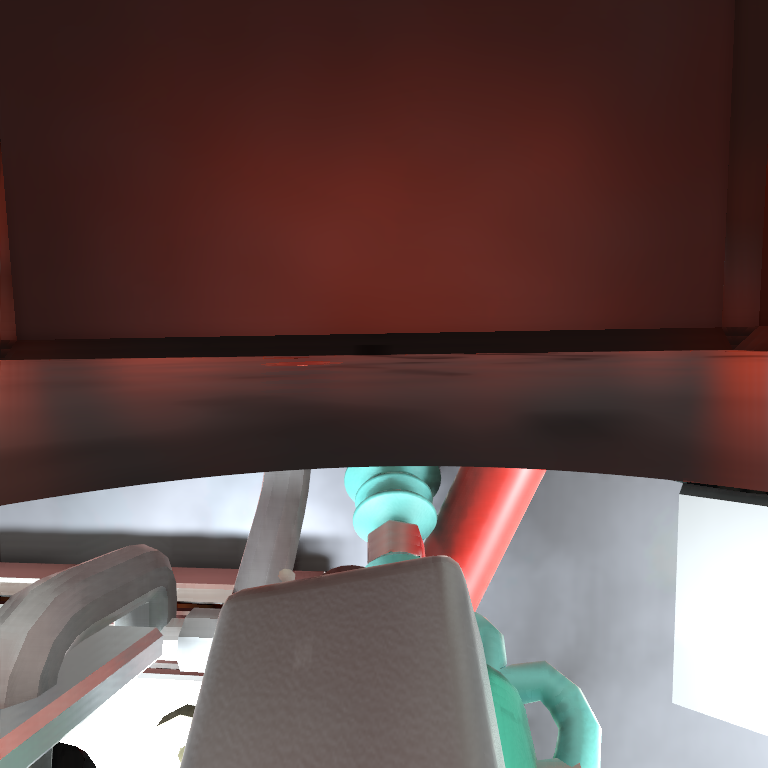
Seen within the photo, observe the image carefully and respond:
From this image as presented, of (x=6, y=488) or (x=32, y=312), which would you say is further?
(x=32, y=312)

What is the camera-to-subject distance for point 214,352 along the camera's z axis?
0.151m

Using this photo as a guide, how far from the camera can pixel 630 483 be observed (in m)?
0.147

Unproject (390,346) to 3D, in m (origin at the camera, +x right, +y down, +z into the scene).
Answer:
(0.002, -0.011, 0.146)

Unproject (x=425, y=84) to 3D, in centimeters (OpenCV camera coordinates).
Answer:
(1.1, -8.3, 14.3)

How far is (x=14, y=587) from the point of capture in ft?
0.512

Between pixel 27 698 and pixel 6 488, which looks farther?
pixel 27 698

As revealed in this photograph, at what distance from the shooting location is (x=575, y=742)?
0.076 metres

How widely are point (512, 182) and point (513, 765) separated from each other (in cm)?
13.1

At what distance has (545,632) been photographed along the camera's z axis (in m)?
0.153

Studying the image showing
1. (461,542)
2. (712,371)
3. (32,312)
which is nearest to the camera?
(712,371)

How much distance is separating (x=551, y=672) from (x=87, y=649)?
7.7 centimetres

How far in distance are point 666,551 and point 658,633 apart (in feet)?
0.081

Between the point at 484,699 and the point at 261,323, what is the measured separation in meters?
0.122

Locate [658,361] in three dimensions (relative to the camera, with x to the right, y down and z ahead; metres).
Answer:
(0.047, -0.004, 0.088)

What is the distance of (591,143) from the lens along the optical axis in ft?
0.459

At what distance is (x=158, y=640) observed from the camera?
9.3 cm

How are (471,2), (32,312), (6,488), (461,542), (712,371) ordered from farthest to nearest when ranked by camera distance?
1. (32,312)
2. (471,2)
3. (461,542)
4. (712,371)
5. (6,488)

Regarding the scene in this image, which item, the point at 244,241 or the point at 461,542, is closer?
the point at 461,542

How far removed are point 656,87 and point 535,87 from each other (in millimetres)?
31

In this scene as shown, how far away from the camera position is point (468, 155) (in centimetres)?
14.3

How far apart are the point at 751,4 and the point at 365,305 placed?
0.124 meters

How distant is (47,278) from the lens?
159 mm
